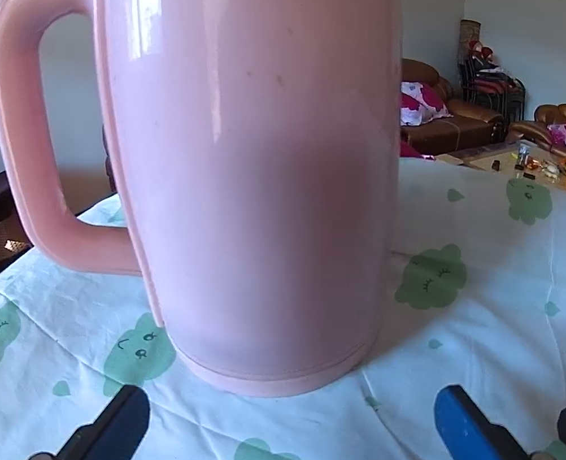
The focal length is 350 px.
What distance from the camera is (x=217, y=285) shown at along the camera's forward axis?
0.140 metres

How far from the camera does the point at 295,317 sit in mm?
145

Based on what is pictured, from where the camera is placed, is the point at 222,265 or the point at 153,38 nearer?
the point at 153,38

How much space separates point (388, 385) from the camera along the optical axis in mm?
162

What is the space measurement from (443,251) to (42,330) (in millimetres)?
289

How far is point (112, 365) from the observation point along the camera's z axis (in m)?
0.177

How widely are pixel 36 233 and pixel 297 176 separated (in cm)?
12.8

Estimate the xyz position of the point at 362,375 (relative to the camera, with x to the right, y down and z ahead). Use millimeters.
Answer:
(43, 77, 169)

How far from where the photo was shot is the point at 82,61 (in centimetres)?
167.4

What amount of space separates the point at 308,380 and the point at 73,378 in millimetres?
141

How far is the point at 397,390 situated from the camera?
0.519ft

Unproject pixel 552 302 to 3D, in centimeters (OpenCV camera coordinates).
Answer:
(20.2, 4.4, 19.8)

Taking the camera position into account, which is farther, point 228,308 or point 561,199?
point 561,199

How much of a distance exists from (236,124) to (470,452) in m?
0.123

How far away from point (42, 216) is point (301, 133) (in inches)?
4.94

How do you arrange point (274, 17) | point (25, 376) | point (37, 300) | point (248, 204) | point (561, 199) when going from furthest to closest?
point (561, 199), point (37, 300), point (25, 376), point (248, 204), point (274, 17)

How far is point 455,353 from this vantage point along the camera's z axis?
0.566 ft

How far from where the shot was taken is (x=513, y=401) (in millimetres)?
138

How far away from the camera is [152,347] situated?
192 millimetres

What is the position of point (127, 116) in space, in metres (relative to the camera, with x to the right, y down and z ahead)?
(-0.057, -0.045, 0.116)

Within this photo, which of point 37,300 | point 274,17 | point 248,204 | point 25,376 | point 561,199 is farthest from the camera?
point 561,199

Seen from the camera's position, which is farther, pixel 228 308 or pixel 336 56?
pixel 228 308

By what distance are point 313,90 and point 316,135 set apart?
0.053ft
